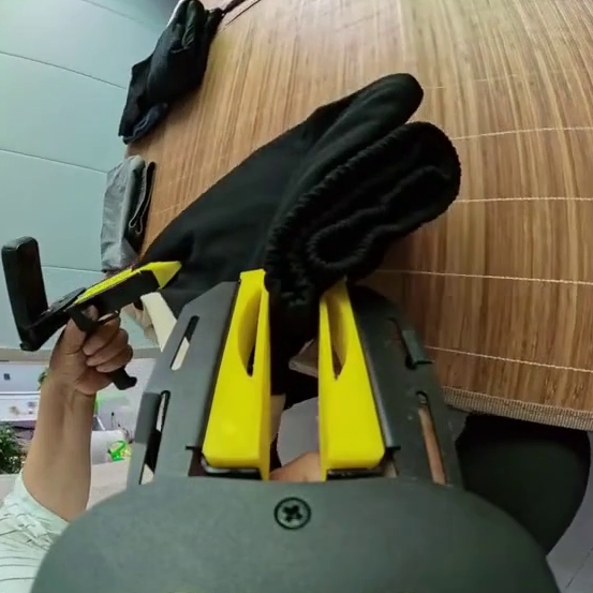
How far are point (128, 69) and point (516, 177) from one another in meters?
2.17

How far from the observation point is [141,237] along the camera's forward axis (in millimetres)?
777

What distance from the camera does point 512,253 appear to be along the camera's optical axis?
0.22m

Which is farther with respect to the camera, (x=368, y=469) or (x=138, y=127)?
(x=138, y=127)

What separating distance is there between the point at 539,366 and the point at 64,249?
186.7 centimetres

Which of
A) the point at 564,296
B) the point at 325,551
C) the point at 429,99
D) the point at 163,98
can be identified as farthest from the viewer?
the point at 163,98

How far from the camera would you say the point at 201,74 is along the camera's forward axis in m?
0.63

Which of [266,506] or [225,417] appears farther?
[225,417]

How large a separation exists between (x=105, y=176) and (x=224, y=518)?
1.92m

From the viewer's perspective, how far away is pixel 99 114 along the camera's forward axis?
4.362ft

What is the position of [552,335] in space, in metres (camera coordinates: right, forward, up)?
(0.209, 0.190, -0.034)

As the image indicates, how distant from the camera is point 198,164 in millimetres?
590

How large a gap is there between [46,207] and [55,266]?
12.58 inches

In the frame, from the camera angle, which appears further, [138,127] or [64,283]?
[64,283]

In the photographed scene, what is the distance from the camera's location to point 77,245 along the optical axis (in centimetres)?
137.9

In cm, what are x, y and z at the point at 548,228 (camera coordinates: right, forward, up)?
(21.3, 19.6, 5.5)

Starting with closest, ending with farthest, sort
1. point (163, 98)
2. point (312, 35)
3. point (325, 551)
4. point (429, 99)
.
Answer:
point (325, 551) < point (429, 99) < point (312, 35) < point (163, 98)

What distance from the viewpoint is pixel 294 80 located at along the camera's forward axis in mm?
412

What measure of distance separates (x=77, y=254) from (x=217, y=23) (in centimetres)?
136.4

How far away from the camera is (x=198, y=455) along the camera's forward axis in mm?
62

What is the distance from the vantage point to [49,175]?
1190 millimetres

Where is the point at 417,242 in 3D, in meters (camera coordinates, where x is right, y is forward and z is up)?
(0.120, 0.278, 0.052)

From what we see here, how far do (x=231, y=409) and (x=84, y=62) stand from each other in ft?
7.10
